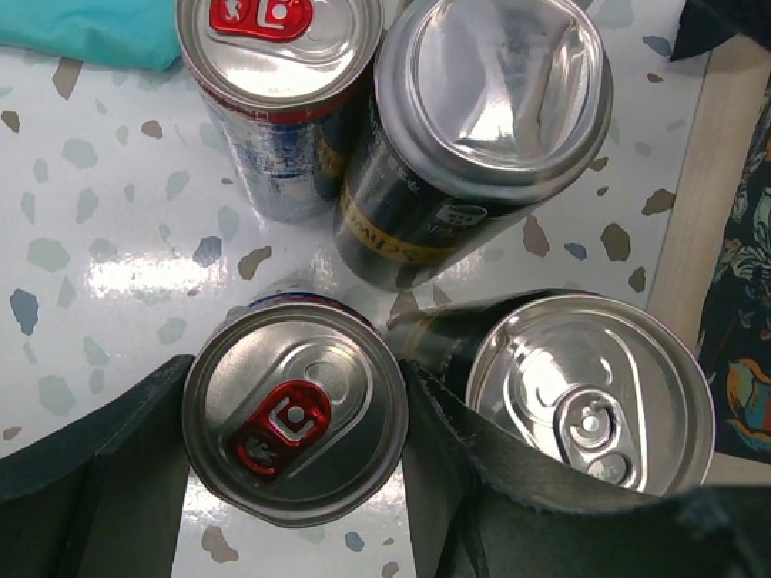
What lateral offset separates the dark silver-tabbed can near x=583, y=412 from the gripper's fingertips? [meters] Digits only. Count right as positive.
Answer: 0.062
how far sideways is the dark gold-banded can near x=490, y=77 from the tool tip
[meters] Digits only. Positive means right.
Answer: 0.043
Current distance from fingertips to the silver red-tabbed can near x=291, y=426? [meters] Digits only.
Answer: 0.026
